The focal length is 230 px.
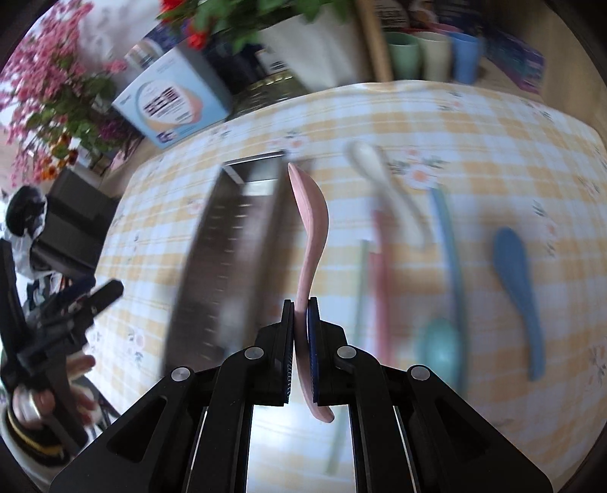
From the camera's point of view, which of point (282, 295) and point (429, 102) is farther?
point (429, 102)

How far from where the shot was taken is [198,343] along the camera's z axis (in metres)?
0.239

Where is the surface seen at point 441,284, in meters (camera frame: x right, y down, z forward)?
(0.125, 0.029, 0.178)

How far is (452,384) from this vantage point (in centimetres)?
14.1

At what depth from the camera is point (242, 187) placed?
31.2 cm

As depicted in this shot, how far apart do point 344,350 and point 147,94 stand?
0.650m

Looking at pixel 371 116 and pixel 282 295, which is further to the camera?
pixel 371 116

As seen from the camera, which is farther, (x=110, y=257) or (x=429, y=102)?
(x=110, y=257)

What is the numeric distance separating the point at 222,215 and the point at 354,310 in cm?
19.7

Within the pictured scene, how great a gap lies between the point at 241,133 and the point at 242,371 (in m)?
0.411

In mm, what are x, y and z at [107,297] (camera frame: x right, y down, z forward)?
(-157, 37, 143)

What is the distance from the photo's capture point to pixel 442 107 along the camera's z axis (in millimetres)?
250

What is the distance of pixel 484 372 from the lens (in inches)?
5.22

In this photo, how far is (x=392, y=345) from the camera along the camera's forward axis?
0.175 meters

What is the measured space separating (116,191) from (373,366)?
94.7cm

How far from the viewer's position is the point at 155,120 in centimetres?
47.0

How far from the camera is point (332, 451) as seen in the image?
15.0cm
